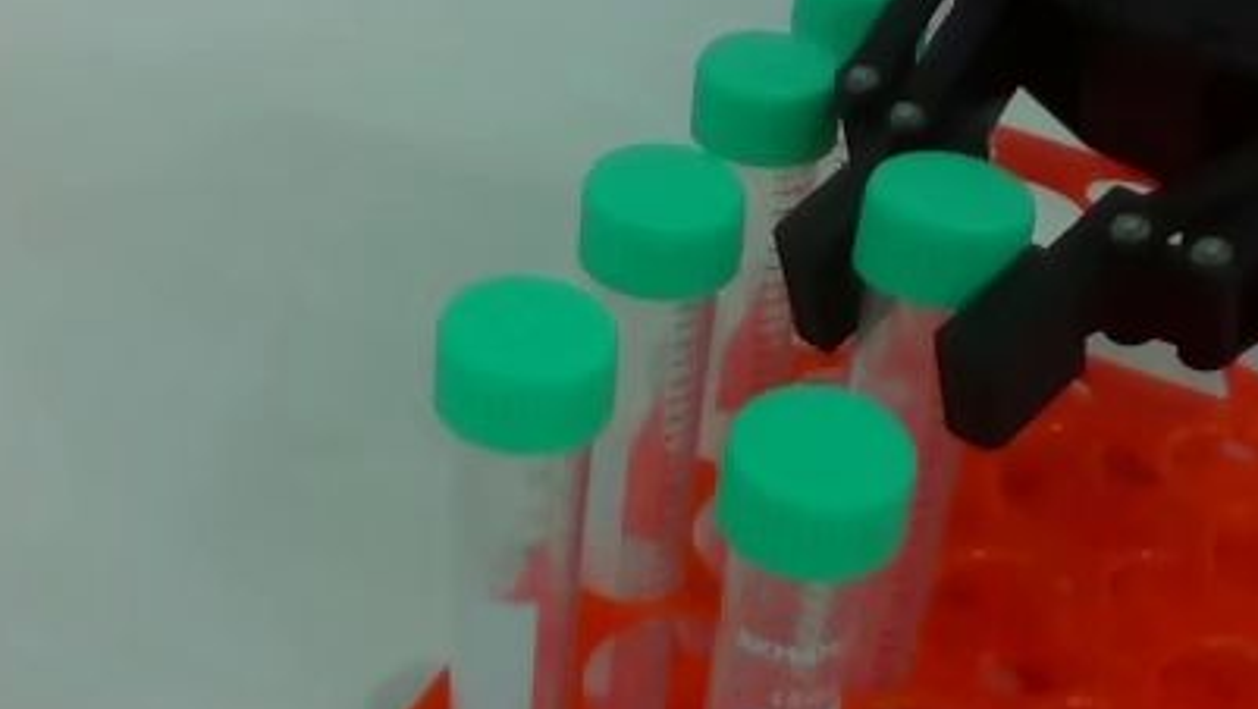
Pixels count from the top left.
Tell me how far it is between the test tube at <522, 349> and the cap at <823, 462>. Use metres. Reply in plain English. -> ~0.036 m
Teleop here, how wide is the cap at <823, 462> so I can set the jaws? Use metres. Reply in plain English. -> About 0.020 m, judging by the image.
